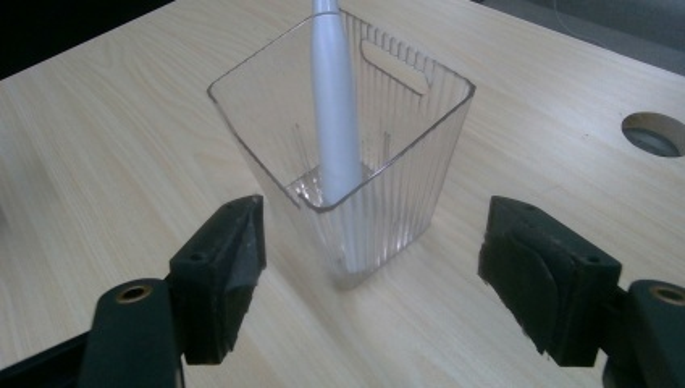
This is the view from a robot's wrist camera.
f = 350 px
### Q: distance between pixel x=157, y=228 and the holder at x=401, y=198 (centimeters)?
Around 19.6 cm, point to point.

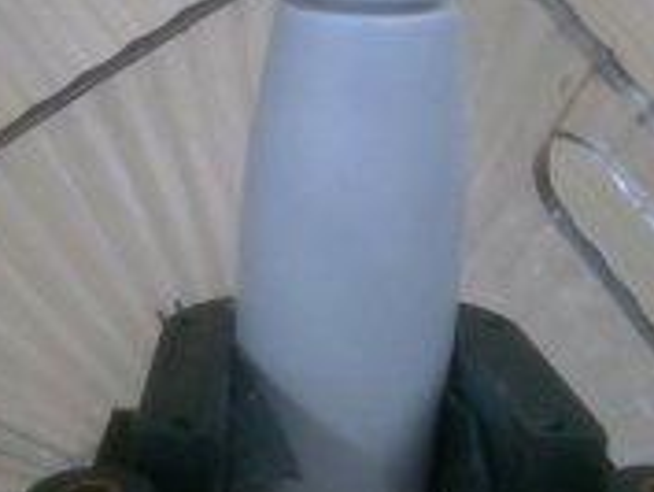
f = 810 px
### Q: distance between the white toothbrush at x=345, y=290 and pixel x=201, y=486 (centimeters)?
Around 2.4 cm, point to point.

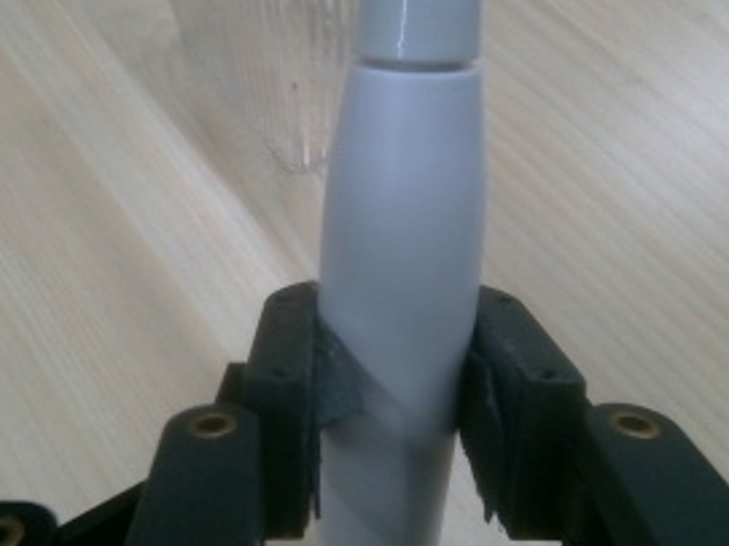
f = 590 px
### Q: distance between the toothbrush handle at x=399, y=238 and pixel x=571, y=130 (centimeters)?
Around 21.8 cm, point to point.

